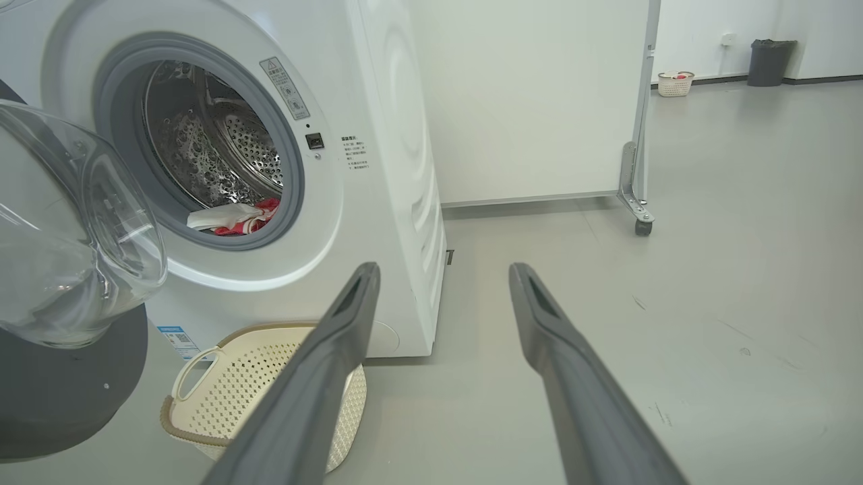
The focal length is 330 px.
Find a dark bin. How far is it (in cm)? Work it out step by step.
Pixel: (770, 62)
Edges: (769, 86), (774, 41)
Apparent size = sqrt((774 - 769)^2 + (86 - 41)^2) = 45 px
Real size: about 28.2 cm
Distance from the camera = focal length * real size / apparent size = 330 * 28.2 / 45 = 206.8 cm
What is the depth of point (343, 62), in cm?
38.3
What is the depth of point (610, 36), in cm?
81.4
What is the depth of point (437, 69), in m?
0.879
